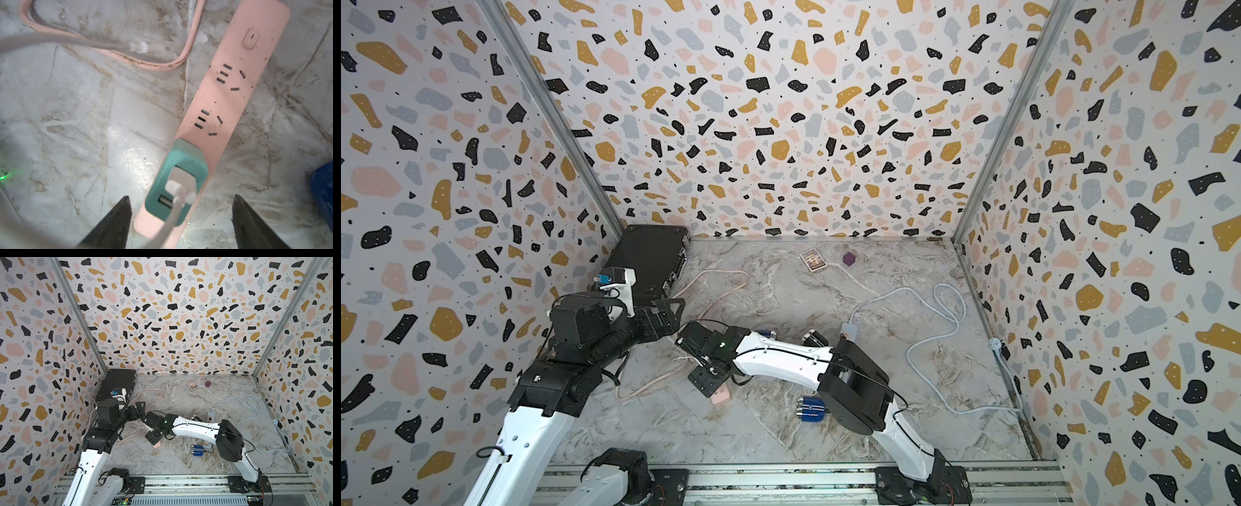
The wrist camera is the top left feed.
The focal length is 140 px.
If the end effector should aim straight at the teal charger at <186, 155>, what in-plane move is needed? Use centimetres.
right: 0.2 cm, up: 3.2 cm
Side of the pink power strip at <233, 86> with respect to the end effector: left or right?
right
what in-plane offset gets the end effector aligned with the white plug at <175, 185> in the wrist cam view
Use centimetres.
left: 0.4 cm, up: 2.6 cm
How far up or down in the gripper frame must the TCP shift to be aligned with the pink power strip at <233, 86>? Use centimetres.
up: 6.0 cm
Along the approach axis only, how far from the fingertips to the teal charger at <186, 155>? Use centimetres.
0.8 cm
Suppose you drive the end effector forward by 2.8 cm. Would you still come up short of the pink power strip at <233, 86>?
yes
